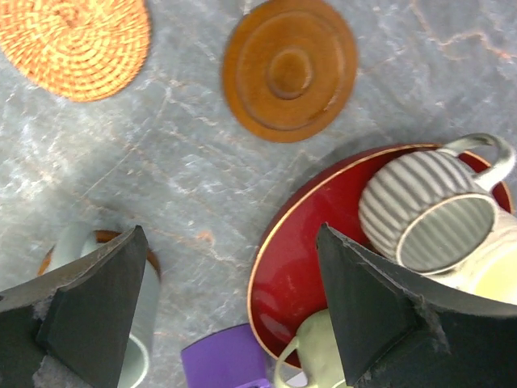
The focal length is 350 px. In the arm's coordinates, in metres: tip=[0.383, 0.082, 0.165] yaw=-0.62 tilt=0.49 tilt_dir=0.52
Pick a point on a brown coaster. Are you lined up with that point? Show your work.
Brown coaster: pixel (290, 66)
Where the gripper would land: (192, 135)
Offset right in the image ≈ 0.078 m
Offset up in the image ≈ 0.052 m
Image right, in the arm's axes = (cos(yaw), sin(yaw)) = (cos(-0.62), sin(-0.62)) = (0.814, -0.581)
Image up, in the arm's axes = (-sin(yaw), cos(yaw)) = (0.581, 0.814)
Move = offset right × image right + offset up × image up = 0.078 × (0.814, -0.581) + 0.052 × (0.581, 0.814) = (0.094, -0.003) m
Goal = tip + move = (0.383, 0.082) + (0.094, -0.003) = (0.477, 0.079) m
Length of the move = √(0.094² + (-0.003)²) = 0.094 m
Lined up (within 0.02 m)? 0.094 ≥ 0.02, so no
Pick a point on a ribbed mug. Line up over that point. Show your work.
Ribbed mug: pixel (428, 206)
Where the gripper would land: (192, 135)
Offset right in the image ≈ 0.164 m
Offset up in the image ≈ -0.040 m
Image right, in the arm's axes = (cos(yaw), sin(yaw)) = (cos(-0.62), sin(-0.62)) = (0.814, -0.581)
Image up, in the arm's axes = (-sin(yaw), cos(yaw)) = (0.581, 0.814)
Move = offset right × image right + offset up × image up = 0.164 × (0.814, -0.581) + (-0.040) × (0.581, 0.814) = (0.110, -0.128) m
Goal = tip + move = (0.383, 0.082) + (0.110, -0.128) = (0.493, -0.046) m
Length of the move = √(0.110² + (-0.128)²) = 0.169 m
Lined up to begin with (within 0.02 m)? 0.169 ≥ 0.02, so no
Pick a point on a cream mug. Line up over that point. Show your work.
Cream mug: pixel (313, 343)
Where the gripper would land: (192, 135)
Offset right in the image ≈ 0.114 m
Offset up in the image ≈ -0.226 m
Image right, in the arm's axes = (cos(yaw), sin(yaw)) = (cos(-0.62), sin(-0.62)) = (0.814, -0.581)
Image up, in the arm's axes = (-sin(yaw), cos(yaw)) = (0.581, 0.814)
Move = offset right × image right + offset up × image up = 0.114 × (0.814, -0.581) + (-0.226) × (0.581, 0.814) = (-0.039, -0.250) m
Goal = tip + move = (0.383, 0.082) + (-0.039, -0.250) = (0.344, -0.168) m
Length of the move = √((-0.039)² + (-0.250)²) = 0.253 m
Lined up to begin with (within 0.02 m)? 0.253 ≥ 0.02, so no
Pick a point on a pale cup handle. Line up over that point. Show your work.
Pale cup handle: pixel (487, 178)
Where the gripper would land: (192, 135)
Offset right in the image ≈ 0.212 m
Offset up in the image ≈ -0.022 m
Image right, in the arm's axes = (cos(yaw), sin(yaw)) = (cos(-0.62), sin(-0.62)) = (0.814, -0.581)
Image up, in the arm's axes = (-sin(yaw), cos(yaw)) = (0.581, 0.814)
Move = offset right × image right + offset up × image up = 0.212 × (0.814, -0.581) + (-0.022) × (0.581, 0.814) = (0.160, -0.141) m
Goal = tip + move = (0.383, 0.082) + (0.160, -0.141) = (0.543, -0.059) m
Length of the move = √(0.160² + (-0.141)²) = 0.213 m
Lined up to begin with (within 0.02 m)? 0.213 ≥ 0.02, so no
